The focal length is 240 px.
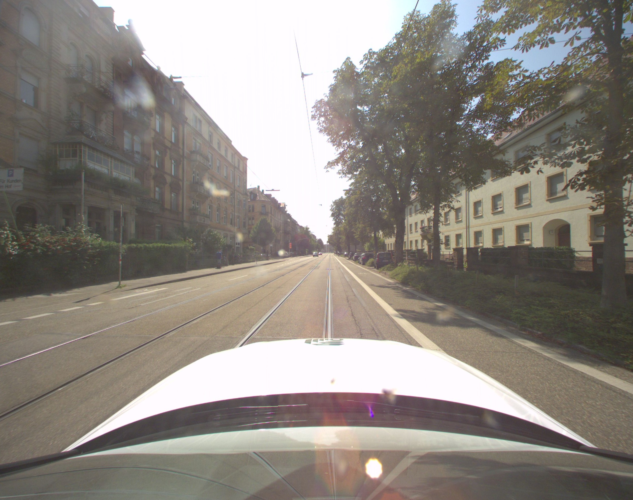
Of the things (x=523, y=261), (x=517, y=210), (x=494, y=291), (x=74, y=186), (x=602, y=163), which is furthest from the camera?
(x=517, y=210)

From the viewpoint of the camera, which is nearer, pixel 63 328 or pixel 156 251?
pixel 63 328

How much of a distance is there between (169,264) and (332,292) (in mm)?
13173

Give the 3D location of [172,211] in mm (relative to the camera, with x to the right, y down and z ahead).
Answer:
(-16155, -3953, 25701)

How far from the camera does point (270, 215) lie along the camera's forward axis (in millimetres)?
67462

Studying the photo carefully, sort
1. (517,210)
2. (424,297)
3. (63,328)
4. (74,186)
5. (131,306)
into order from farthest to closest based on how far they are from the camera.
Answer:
(517,210), (74,186), (424,297), (131,306), (63,328)

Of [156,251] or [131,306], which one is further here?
[156,251]

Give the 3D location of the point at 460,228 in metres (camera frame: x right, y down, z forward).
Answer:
(15.97, -2.32, 27.17)

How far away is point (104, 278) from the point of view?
11677 millimetres

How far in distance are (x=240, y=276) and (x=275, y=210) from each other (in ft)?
200

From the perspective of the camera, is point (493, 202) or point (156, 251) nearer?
point (156, 251)

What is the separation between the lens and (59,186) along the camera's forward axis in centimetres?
1452

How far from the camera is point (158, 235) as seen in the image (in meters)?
24.2

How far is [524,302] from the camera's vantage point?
5151 millimetres

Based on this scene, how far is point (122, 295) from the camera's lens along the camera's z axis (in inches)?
352

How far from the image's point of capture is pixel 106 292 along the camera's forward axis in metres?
9.40

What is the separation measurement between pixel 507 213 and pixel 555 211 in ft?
14.1

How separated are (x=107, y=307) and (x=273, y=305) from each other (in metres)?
4.67

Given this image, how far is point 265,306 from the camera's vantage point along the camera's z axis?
683 centimetres

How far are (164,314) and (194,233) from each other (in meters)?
18.5

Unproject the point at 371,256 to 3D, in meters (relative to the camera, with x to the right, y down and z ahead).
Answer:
(6.08, 0.98, 28.40)

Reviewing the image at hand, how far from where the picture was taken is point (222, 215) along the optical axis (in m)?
37.7

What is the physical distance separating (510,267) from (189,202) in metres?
31.1
